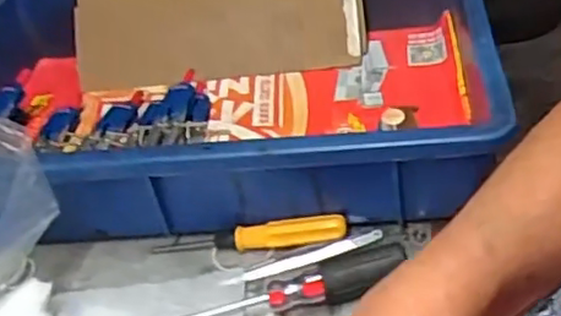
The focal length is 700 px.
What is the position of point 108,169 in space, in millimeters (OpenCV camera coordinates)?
(-98, 6, 416)

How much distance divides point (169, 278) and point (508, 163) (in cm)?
22.4

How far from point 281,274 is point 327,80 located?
219mm

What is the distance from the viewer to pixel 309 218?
43.2cm

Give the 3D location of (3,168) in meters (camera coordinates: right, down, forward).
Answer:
(-0.162, 0.006, 0.430)

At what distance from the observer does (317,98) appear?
575 mm

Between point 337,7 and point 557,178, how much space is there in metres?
0.35

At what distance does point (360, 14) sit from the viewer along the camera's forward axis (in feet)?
1.95

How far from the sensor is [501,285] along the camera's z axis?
0.26 m

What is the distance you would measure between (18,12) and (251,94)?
0.778 ft

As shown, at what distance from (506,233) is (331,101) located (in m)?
0.31

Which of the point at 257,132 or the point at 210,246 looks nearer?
the point at 210,246

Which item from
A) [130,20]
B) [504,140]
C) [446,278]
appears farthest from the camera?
[130,20]

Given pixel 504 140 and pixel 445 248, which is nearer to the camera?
pixel 445 248

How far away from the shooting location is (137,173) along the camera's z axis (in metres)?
0.42

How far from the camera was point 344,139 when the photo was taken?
38.9cm

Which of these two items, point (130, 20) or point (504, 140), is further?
point (130, 20)

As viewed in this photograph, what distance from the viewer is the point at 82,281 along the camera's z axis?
1.478 ft

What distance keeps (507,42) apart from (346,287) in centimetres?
185.2

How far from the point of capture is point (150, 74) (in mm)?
636

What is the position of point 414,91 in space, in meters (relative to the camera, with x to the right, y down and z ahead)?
(0.118, -0.059, 0.605)

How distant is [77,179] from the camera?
16.68 inches

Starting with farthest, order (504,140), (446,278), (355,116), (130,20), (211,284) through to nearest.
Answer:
(130,20) → (355,116) → (211,284) → (504,140) → (446,278)
